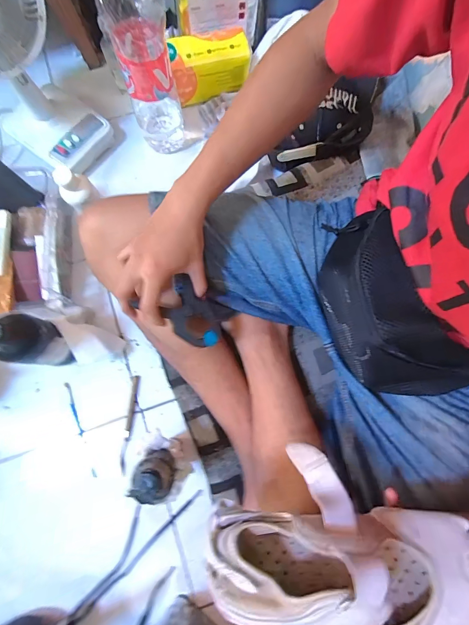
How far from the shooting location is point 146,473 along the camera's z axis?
0.336 metres

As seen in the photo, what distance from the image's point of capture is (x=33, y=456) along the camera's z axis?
52.7 centimetres

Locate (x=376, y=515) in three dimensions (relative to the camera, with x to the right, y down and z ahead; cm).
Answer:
(13.5, 19.1, 29.6)

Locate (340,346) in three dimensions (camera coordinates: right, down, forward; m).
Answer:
(0.140, 0.044, 0.409)

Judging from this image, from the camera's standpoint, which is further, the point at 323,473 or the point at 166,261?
the point at 166,261

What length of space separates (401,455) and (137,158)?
2.212ft

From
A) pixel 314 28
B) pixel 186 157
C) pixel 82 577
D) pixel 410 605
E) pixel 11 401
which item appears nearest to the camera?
pixel 410 605

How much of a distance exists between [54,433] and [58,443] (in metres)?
0.020

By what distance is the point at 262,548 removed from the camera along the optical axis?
301 mm

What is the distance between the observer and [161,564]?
0.484 m

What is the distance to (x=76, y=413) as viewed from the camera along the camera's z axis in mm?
544

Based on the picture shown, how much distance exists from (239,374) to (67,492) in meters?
0.347

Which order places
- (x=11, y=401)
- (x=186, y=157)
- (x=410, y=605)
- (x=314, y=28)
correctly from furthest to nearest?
(x=186, y=157) → (x=11, y=401) → (x=314, y=28) → (x=410, y=605)

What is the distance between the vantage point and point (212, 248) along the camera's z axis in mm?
435

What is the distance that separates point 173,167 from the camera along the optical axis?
2.103 feet

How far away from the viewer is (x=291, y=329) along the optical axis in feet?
1.662

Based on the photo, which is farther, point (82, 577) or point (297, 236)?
point (82, 577)

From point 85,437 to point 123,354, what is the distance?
151 mm

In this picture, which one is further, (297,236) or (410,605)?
(297,236)

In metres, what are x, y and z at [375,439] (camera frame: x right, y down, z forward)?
(0.174, 0.155, 0.383)

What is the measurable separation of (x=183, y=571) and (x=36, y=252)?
562mm

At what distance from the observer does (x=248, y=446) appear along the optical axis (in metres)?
0.449

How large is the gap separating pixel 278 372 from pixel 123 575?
39.5 centimetres
